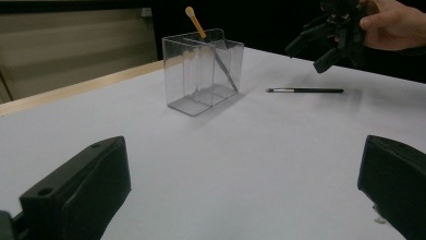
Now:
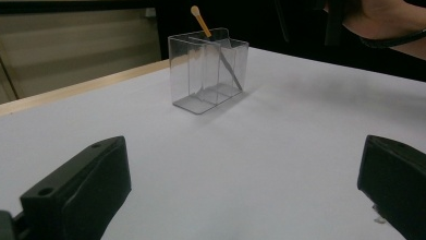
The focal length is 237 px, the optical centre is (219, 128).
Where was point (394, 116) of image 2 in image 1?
[390, 116]
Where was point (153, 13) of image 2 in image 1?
[149, 13]
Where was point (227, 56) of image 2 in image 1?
[222, 57]
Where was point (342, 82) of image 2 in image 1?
[338, 82]
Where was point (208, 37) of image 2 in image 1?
[203, 38]
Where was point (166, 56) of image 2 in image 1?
[161, 56]
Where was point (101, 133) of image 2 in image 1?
[95, 136]
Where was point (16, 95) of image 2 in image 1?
[11, 96]
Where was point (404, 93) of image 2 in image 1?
[399, 93]
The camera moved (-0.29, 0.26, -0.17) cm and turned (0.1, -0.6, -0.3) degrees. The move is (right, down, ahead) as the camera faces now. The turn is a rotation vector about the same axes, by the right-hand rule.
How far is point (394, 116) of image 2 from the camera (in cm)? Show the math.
Match in image 1: (390, 116)
Lens distortion: small
Without the rotation = (390, 116) rotated by (-0.1, 0.6, 0.3) degrees = (394, 117)
Shift in y = 117 − 116 = 1 px, too small to triangulate
Depth ≈ 37.8 cm
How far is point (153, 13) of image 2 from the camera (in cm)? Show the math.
Match in image 1: (149, 13)
Lens distortion: small
Without the rotation = (149, 13) rotated by (-0.1, 0.6, 0.3) degrees = (152, 13)
Shift in x = 152 − 153 = -1 px, too small to triangulate
Depth ≈ 163.2 cm
